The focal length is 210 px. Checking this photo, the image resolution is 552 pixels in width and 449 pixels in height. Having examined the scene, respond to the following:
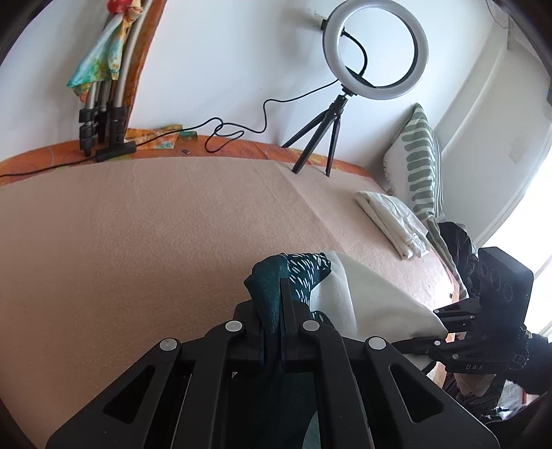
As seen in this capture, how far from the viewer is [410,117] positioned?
0.696 metres

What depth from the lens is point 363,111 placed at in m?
0.552

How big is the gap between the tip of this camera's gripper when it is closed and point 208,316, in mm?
75

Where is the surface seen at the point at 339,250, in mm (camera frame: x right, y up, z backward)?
(101, -31, -306)

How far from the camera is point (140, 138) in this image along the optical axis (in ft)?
0.926

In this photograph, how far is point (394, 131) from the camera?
0.733m

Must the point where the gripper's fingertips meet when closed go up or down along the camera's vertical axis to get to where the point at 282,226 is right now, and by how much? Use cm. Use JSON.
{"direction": "up", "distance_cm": 3.9}

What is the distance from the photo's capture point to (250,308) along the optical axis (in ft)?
0.316

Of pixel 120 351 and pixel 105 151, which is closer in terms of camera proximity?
pixel 120 351

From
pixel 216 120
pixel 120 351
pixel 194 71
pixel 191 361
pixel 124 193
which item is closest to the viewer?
pixel 191 361

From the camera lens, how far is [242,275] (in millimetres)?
210

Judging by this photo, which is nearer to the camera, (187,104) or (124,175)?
(124,175)

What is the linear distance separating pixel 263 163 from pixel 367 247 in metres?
0.249

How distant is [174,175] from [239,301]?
19.1 cm

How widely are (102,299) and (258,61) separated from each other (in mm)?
429

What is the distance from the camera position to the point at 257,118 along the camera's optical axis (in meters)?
0.417

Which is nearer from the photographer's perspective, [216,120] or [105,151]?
[105,151]

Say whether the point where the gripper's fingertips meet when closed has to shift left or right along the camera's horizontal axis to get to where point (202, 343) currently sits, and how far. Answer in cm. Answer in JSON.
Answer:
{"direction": "left", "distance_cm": 2.8}

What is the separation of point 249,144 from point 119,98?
29.4 cm

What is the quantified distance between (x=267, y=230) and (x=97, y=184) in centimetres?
23.1

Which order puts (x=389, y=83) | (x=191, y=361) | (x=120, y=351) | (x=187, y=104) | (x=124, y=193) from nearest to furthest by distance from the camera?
1. (x=191, y=361)
2. (x=120, y=351)
3. (x=124, y=193)
4. (x=187, y=104)
5. (x=389, y=83)

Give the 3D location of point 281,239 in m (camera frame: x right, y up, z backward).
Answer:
(0.012, -0.013, -0.269)

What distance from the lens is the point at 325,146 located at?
24.10 inches

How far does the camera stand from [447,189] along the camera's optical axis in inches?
46.33

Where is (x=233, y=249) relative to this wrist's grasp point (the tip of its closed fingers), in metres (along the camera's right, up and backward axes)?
(-0.042, 0.013, -0.096)

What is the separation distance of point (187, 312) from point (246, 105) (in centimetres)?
38.9

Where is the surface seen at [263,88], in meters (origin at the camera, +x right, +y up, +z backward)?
(-0.018, 0.284, -0.361)
